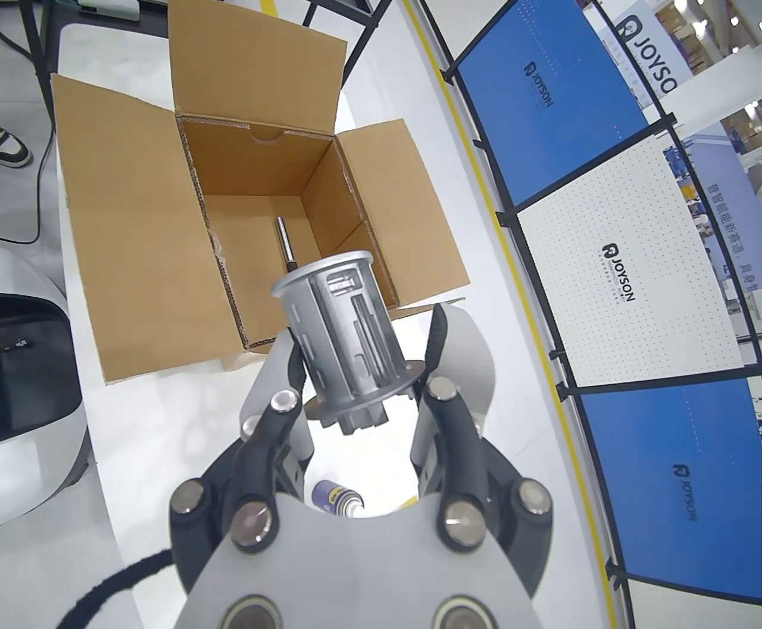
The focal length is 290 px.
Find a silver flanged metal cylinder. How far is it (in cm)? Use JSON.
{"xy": [342, 334], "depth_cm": 10.6}
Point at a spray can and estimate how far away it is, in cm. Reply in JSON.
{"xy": [336, 497], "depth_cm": 39.4}
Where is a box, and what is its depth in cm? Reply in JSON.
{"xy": [119, 209], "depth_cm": 25.4}
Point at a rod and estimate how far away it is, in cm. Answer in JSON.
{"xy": [286, 238], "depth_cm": 51.8}
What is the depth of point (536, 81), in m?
1.96
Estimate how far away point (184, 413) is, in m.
0.39
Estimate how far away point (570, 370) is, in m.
2.14
